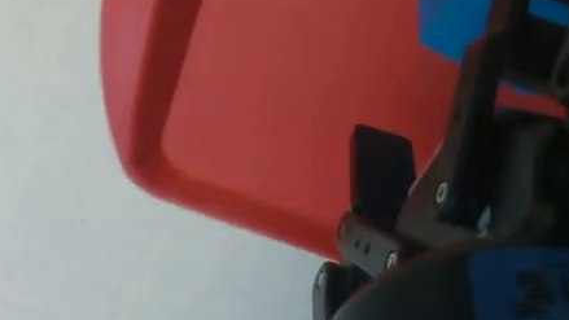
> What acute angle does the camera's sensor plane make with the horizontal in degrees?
38
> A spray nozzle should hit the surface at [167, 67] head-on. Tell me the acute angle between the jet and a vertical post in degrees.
45
